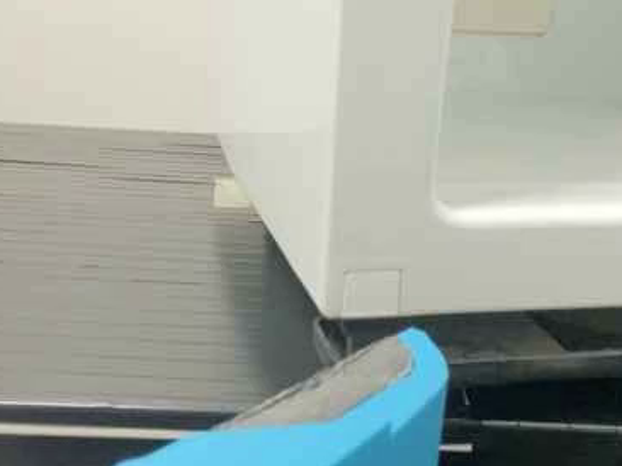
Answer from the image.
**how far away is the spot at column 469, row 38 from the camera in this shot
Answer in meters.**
About 0.507 meters.

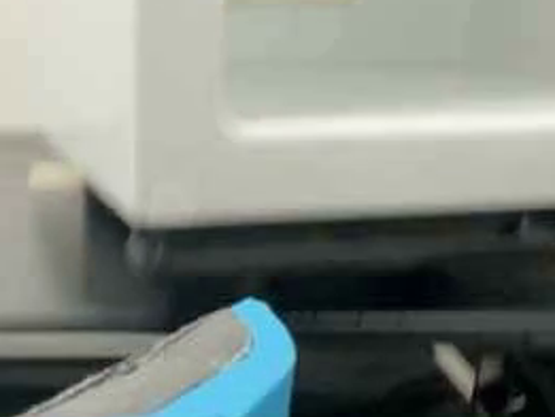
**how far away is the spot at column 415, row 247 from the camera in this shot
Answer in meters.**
About 0.403 meters.

